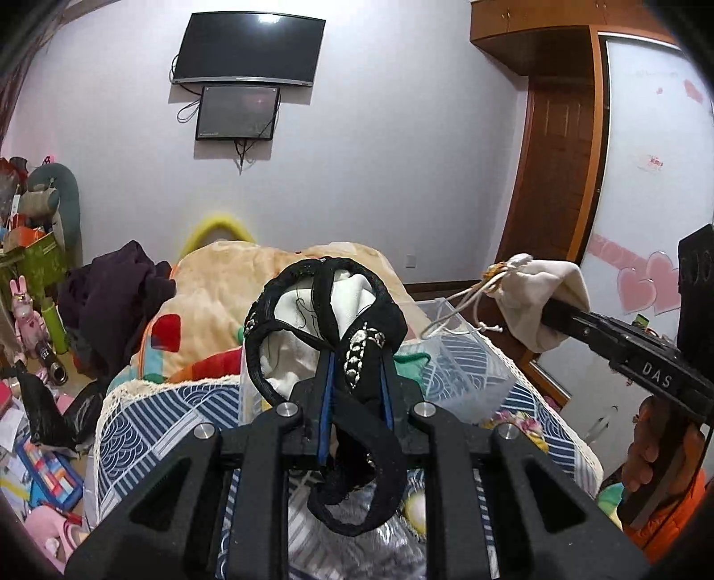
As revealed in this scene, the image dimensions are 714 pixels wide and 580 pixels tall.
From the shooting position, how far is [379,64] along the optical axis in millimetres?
1194

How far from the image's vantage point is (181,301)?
0.549m

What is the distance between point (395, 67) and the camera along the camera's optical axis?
1.229 meters

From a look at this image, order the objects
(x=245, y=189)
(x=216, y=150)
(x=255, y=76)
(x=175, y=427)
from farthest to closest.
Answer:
1. (x=245, y=189)
2. (x=216, y=150)
3. (x=255, y=76)
4. (x=175, y=427)

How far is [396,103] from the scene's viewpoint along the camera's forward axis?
135.2 cm

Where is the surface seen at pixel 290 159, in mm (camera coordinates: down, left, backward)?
(-681, 353, -1303)

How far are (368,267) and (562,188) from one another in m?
1.723

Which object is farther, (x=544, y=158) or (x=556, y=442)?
(x=544, y=158)

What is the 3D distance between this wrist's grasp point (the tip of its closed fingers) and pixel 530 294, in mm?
105

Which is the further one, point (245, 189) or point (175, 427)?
point (245, 189)

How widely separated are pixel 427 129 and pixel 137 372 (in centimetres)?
185.2

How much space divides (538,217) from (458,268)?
2.647 ft

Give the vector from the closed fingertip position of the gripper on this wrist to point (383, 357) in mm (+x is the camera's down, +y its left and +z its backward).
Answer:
(-6, -11, 20)

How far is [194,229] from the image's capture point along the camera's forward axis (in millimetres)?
1257

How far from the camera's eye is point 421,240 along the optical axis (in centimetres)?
189.1

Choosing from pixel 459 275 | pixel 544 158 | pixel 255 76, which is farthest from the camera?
pixel 459 275

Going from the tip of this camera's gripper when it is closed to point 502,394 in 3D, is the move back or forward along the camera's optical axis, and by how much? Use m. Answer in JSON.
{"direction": "forward", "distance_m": 0.102}

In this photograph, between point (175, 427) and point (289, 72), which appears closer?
point (175, 427)

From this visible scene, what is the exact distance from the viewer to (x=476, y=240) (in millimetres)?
2119

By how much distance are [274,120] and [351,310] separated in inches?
53.22

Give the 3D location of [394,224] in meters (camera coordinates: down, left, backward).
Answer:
(-0.417, -0.240, -1.742)

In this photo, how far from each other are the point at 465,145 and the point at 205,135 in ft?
5.420

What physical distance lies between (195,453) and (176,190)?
1489mm

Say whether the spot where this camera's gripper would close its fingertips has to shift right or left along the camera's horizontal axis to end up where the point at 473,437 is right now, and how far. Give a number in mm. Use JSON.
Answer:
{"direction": "right", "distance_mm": 35}

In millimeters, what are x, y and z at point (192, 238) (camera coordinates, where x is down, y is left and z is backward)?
(-262, 873, -1251)

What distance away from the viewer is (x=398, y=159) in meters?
1.539

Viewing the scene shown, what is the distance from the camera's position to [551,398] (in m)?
1.110
